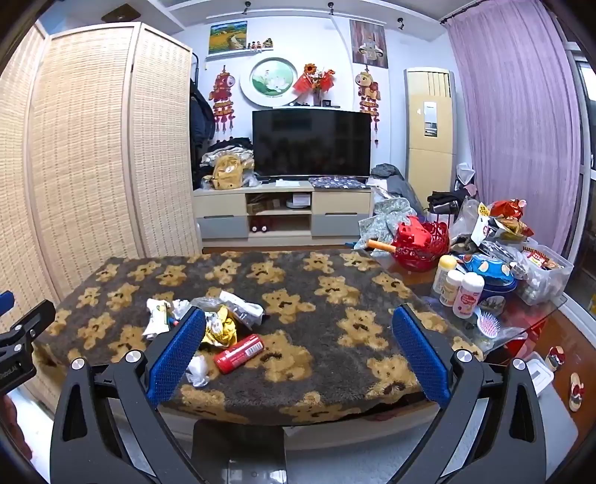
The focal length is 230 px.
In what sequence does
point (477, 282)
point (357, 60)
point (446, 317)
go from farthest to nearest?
point (357, 60), point (446, 317), point (477, 282)

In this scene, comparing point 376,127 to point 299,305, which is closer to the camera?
point 299,305

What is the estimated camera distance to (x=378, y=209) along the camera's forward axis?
1.816 m

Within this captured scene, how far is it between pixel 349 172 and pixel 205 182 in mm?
1300

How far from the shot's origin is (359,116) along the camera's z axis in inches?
72.98

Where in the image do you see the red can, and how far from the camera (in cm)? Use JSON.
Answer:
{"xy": [239, 353], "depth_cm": 35.3}

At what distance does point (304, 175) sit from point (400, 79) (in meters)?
1.520

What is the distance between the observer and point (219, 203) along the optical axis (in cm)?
172.1

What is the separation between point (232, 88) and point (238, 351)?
91.03 inches

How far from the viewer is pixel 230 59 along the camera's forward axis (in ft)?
5.455

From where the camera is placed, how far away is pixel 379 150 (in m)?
2.086

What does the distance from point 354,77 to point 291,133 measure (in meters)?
0.920

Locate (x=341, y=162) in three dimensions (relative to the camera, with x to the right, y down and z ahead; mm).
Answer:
(403, -759, 1996)

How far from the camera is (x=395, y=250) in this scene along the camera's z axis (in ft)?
2.175

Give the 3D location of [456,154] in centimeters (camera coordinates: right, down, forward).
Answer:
(140.5, -80.1, 155.4)

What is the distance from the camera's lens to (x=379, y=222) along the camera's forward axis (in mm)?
1745

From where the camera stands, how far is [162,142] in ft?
3.010

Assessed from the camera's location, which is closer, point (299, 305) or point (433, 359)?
point (433, 359)
